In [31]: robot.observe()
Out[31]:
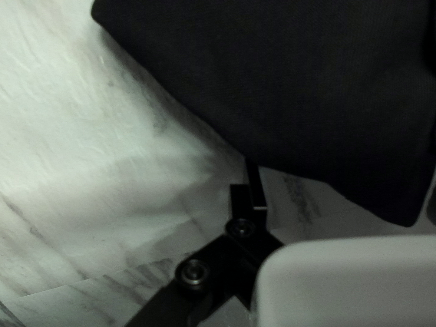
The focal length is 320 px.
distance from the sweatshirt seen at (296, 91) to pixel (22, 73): 11.9 cm
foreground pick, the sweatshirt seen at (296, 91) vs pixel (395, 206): the sweatshirt seen at (296, 91)
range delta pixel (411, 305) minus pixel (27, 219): -11.6 cm
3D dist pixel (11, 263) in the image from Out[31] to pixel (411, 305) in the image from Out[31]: 21.5 cm
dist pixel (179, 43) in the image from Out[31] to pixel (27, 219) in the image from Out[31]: 13.9 cm
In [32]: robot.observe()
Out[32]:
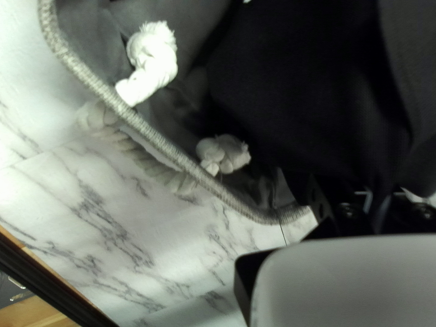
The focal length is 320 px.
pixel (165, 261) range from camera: 41.5 cm
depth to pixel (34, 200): 31.8 cm
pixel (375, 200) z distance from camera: 11.9 cm
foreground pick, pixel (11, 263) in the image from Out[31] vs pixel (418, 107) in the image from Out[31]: pixel (418, 107) in the image from Out[31]
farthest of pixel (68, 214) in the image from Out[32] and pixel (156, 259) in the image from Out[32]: pixel (156, 259) in the image from Out[32]
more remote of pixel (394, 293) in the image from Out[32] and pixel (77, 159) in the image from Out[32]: pixel (77, 159) in the image from Out[32]
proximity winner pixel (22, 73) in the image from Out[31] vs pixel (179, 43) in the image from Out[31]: pixel (179, 43) in the image from Out[31]
